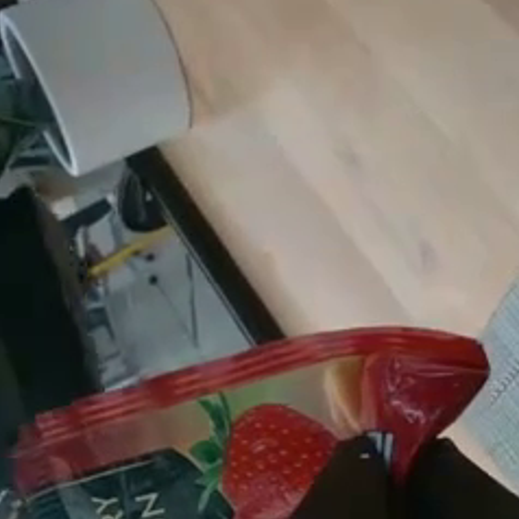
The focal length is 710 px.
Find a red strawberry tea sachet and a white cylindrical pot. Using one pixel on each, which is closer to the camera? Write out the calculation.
Red strawberry tea sachet: at (166, 469), depth ≈ 10.9 cm
White cylindrical pot: at (88, 42), depth ≈ 36.4 cm
Depths: 10.9 < 36.4
Answer: red strawberry tea sachet
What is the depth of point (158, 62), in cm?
37.9
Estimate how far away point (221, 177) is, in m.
0.417
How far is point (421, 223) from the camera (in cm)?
25.0
